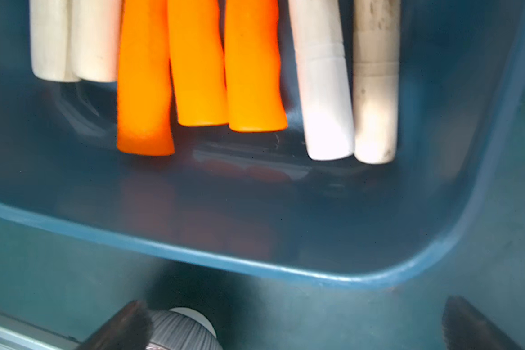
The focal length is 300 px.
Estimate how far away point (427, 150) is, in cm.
15.0
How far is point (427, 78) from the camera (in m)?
0.161
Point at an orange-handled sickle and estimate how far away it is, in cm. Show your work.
Position in the image: (257, 114)
Edges: (225, 8), (278, 5)
Apparent size = √((278 − 225)² + (8 − 5)²) = 53 px
True size ≈ 2.7 cm
Depth = focal length × true size / apparent size = 300 × 2.7 / 53 = 15.3 cm
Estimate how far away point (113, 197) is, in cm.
14.9
